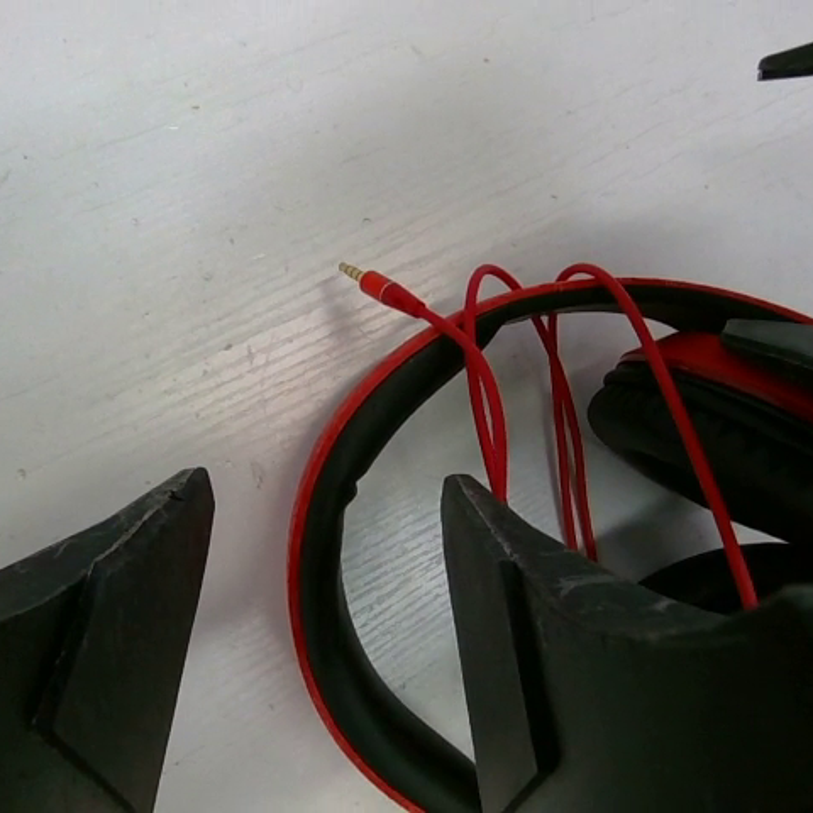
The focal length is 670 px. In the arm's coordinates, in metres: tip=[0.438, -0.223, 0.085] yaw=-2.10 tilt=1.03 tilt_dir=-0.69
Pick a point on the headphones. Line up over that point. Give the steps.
Headphones: at (810, 475)
Spot straight below the gripper: (298, 488)
Error right in the picture ≈ 0.123 m
Error up in the picture ≈ 0.004 m
Picture right, in the arm's axes = (cos(yaw), sin(yaw)) = (cos(-2.10), sin(-2.10)) = (-0.505, -0.863)
Picture up, in the arm's axes = (-sin(yaw), cos(yaw)) = (0.863, -0.505)
Move = error right · picture right + error up · picture up = 0.123 · (-0.505, -0.863) + 0.004 · (0.863, -0.505) = (-0.059, -0.108) m
Goal = tip + move = (0.438, -0.223) + (-0.059, -0.108) = (0.379, -0.331) m
Length of the move = √((-0.059)² + (-0.108)²) = 0.123 m
Already lined up (within 0.02 m)? 0.123 ≥ 0.02, so no
